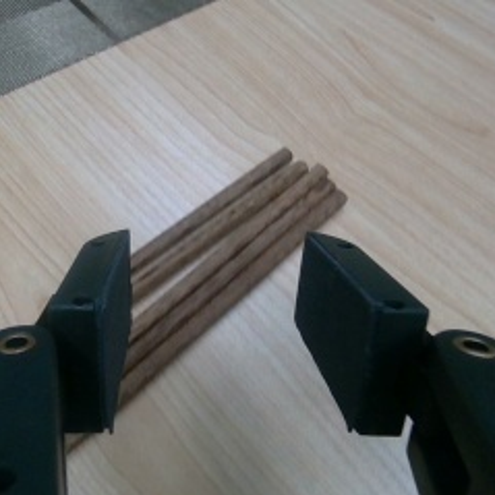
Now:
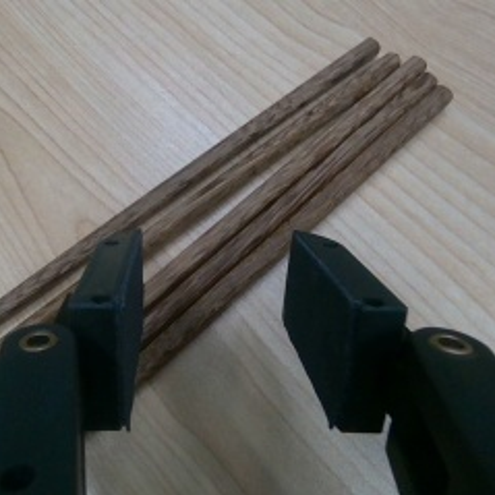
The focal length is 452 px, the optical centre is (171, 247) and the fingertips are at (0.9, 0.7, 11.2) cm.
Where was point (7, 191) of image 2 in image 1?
out of view
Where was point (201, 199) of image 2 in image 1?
[140, 285]
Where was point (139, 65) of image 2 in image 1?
[98, 165]
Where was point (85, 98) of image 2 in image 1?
[52, 193]
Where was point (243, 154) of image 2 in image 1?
[177, 245]
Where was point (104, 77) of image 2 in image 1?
[68, 176]
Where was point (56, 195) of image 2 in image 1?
[24, 278]
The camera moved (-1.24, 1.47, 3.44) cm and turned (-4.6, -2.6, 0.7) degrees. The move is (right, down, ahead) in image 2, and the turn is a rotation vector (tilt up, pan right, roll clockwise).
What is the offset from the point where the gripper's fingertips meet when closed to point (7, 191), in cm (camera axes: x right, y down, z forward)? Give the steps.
Match in image 1: out of view, so can't triangulate
Depth by eye ≈ 14.2 cm
Right of the camera = (x − centre x) × depth ÷ focal length = (7 − 171) × 14.2 ÷ 452 = -5.2 cm
Down from the camera = (y − centre y) × depth ÷ focal length = (191 − 247) × 14.2 ÷ 452 = -1.8 cm
Offset = (right, down, depth) − fingertips = (-5.2, -1.8, 14.2) − (0.9, 0.7, 11.2) = (-6.1, -2.5, 3.0) cm
Between the fingers? no
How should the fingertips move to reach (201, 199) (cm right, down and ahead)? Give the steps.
Match in image 1: (140, 285)
Lens distortion: small
With the camera's turn undone = (140, 285) rotated by (4.6, 2.6, -0.7) degrees = (161, 249)
Disparity in y = 249 − 199 = 50 px
Pixels from centre = 249 − 247 = 2 px
Depth = (focal length × move down − pixels from centre × move ahead) ÷ disparity = (452 × 1.47 − 2 × 3.44) ÷ 50 = (664.44 − 6.88) ÷ 50 = 657.56 ÷ 50 = 13.2 cm
Right of the camera = (x − centre x) × depth ÷ focal length = (201 − 171) × 13.2 ÷ 452 = 0.9 cm
Down from the camera = (y − centre y) × depth ÷ focal length = (199 − 247) × 13.2 ÷ 452 = -1.4 cm
Offset = (right, down, depth) − fingertips = (0.9, -1.4, 13.2) − (0.9, 0.7, 11.2) = (0.0, -2.1, 2.0) cm
Between the fingers? no
